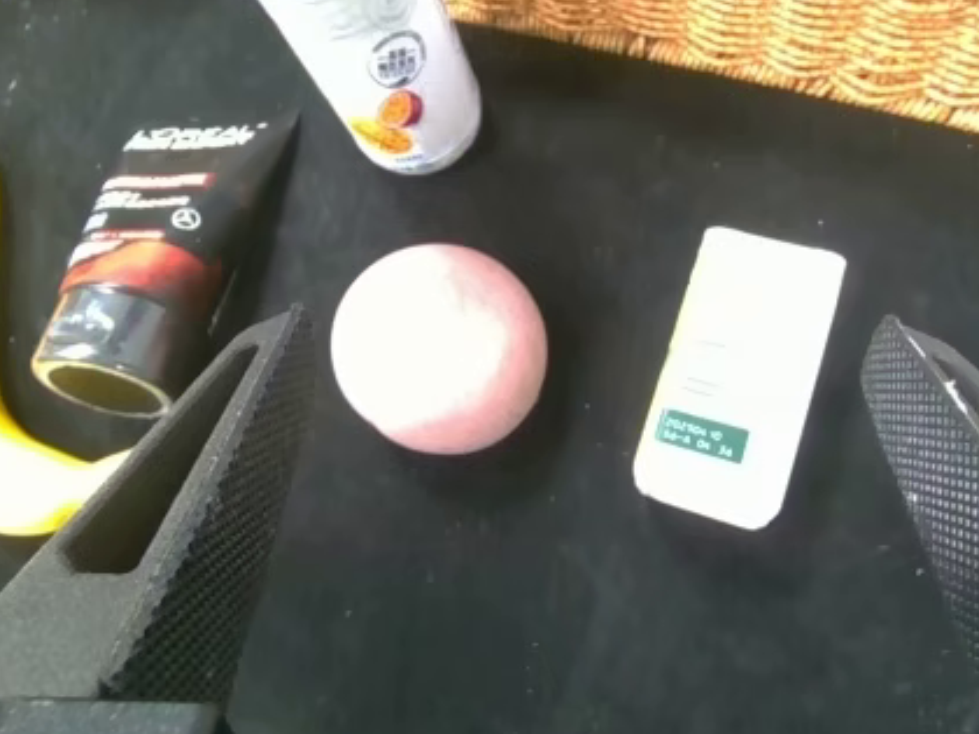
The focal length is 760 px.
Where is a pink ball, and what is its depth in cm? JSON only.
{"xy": [437, 329], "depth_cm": 22.3}
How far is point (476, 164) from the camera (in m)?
0.285
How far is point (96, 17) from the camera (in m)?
0.335
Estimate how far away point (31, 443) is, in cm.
26.8
